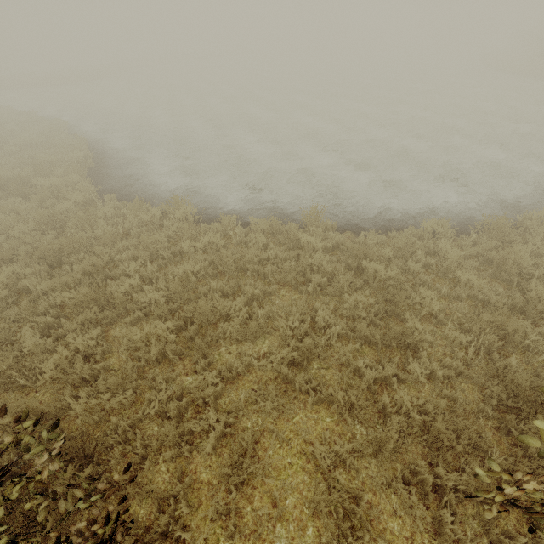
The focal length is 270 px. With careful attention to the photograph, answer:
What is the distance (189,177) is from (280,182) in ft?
12.2

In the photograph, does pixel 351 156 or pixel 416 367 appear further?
pixel 351 156

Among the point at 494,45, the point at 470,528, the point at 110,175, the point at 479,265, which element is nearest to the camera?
the point at 470,528

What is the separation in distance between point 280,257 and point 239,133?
40.7 feet

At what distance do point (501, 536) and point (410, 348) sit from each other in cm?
233

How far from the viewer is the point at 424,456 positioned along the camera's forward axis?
353cm

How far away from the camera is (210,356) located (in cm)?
439

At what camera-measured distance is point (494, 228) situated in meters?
6.46

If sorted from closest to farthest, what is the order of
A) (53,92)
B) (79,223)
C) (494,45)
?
1. (79,223)
2. (53,92)
3. (494,45)

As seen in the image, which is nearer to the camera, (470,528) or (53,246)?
(470,528)

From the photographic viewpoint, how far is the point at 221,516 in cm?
313

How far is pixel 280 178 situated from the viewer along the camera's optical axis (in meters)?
10.7

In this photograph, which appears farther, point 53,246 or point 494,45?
point 494,45

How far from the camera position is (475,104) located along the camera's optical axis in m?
19.0

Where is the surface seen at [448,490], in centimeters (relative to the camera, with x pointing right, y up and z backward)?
(211, -262, -326)

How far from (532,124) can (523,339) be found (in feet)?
55.2

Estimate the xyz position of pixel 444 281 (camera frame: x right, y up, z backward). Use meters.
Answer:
(3.71, -0.21, -5.86)

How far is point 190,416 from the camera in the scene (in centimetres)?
400

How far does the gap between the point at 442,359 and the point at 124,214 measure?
9092 mm
